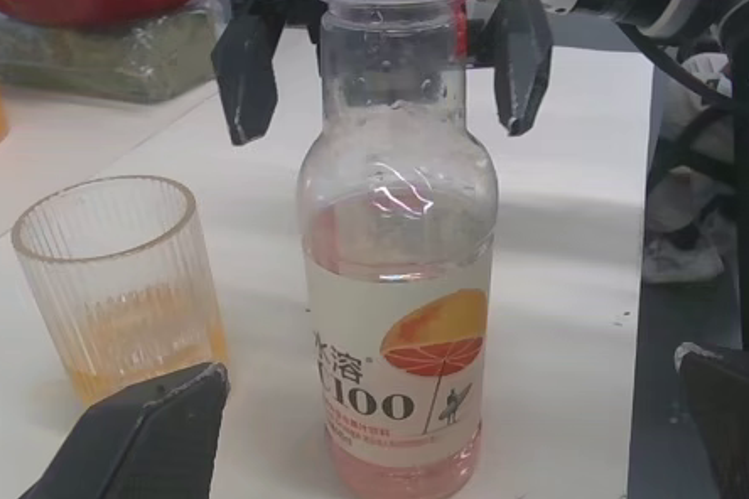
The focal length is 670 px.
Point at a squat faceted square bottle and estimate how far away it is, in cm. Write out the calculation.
Location: (398, 187)
Endpoints: (299, 209), (496, 209)
Size in the image = 496 - 299 = 197 px
Actual size ≈ 6.0 cm
Distance from the camera = focal length * actual size / size in the image = 670 * 6.0 / 197 = 20.4 cm
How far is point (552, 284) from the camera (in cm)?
36.6
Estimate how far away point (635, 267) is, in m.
0.38
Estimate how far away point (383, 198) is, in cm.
19.4
